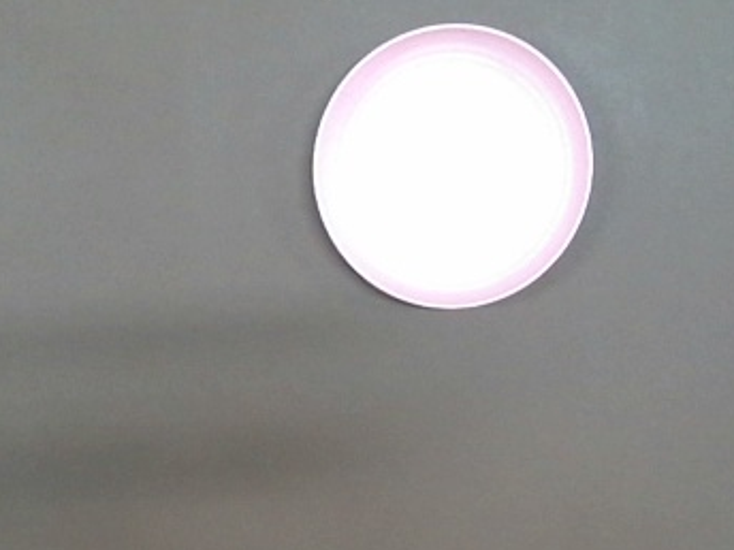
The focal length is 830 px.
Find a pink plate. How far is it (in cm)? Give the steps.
Location: (451, 167)
Endpoints: (453, 24), (453, 308)
Size in the image = 308 - 24 = 284 px
Physical size ≈ 19.7 cm
Distance from the camera = focal length · physical size / size in the image = 830 · 19.7 / 284 = 57.6 cm
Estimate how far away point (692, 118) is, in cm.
59.1
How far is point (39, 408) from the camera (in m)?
0.650
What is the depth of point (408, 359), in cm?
63.3
